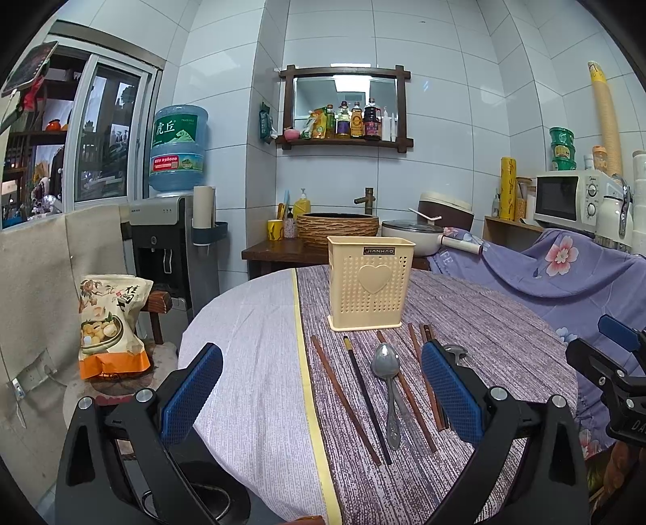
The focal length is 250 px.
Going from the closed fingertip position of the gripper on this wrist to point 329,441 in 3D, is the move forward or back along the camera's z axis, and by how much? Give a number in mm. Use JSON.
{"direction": "forward", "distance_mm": 72}

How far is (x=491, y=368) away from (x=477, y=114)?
59.91 inches

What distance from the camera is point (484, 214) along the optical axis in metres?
1.244

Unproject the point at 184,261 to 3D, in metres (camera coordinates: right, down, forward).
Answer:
(-0.547, -0.043, 0.871)

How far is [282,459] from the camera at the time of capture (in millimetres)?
178

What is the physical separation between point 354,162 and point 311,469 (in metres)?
1.382

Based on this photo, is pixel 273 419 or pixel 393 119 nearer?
pixel 273 419

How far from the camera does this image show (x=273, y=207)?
1391mm

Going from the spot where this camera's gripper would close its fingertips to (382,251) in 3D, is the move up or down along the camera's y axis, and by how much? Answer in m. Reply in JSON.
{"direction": "up", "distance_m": 0.067}

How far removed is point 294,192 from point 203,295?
0.768 meters

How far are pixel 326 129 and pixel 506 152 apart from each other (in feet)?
3.709

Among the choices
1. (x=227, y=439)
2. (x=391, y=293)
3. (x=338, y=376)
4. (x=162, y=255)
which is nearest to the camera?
(x=227, y=439)

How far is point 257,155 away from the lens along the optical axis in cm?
108.7

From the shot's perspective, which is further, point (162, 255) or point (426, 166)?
point (426, 166)

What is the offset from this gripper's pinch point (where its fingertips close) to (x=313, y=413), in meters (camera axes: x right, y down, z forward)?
(-0.009, 0.120, 0.110)

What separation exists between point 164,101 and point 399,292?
1424mm

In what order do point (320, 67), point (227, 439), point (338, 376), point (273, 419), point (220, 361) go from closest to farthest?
point (220, 361) < point (227, 439) < point (273, 419) < point (338, 376) < point (320, 67)

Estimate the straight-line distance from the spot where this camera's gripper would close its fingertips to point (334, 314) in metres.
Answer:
0.291

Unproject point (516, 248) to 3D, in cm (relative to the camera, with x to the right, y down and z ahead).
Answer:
(109.7, -13.0, 108.4)

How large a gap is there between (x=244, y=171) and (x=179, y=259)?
0.472m

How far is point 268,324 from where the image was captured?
1.421 ft

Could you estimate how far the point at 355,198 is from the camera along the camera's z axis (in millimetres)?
1213

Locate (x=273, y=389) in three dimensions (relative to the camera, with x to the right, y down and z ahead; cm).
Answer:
(-6.1, 14.4, 27.5)

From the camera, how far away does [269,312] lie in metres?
0.478

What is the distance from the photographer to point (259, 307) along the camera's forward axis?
0.498 m

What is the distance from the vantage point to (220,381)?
28.0cm
